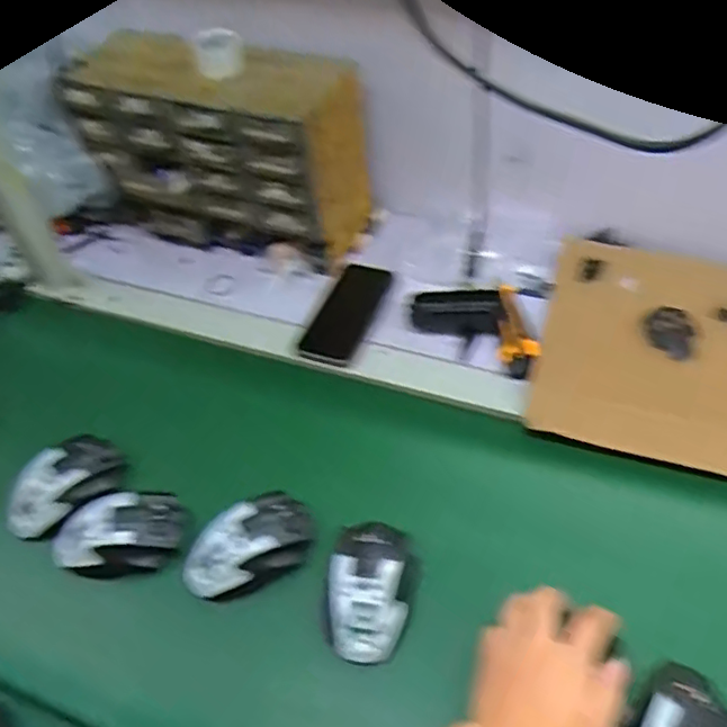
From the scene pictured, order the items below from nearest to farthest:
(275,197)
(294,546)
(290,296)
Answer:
(294,546), (275,197), (290,296)

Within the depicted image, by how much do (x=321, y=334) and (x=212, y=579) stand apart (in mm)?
319

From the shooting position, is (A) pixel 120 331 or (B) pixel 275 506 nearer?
(B) pixel 275 506

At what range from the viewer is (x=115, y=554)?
0.656 m

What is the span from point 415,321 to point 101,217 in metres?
0.462

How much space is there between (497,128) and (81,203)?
0.546 metres

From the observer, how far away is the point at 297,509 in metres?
0.648

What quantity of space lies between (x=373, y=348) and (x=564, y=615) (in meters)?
0.372

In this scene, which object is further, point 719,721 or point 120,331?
point 120,331

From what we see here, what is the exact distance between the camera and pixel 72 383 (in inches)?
39.94

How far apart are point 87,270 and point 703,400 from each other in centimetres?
80.2

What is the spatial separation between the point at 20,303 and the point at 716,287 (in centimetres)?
88.4

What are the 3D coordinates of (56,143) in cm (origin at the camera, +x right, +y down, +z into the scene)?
(-36.8, -26.4, 81.7)

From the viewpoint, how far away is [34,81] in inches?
33.23

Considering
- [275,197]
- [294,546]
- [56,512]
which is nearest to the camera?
[294,546]

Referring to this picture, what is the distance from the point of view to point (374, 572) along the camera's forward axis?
1.937 ft

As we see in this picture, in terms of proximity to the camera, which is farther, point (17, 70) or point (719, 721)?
point (17, 70)

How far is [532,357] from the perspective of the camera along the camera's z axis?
2.404 ft

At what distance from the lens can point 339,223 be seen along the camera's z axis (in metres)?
0.838

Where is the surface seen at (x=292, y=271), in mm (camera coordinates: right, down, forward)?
(-92, -118, 876)

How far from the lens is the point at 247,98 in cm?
78.7

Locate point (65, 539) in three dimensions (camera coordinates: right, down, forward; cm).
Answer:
(-28.8, 17.1, 66.0)

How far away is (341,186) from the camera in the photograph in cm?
80.8
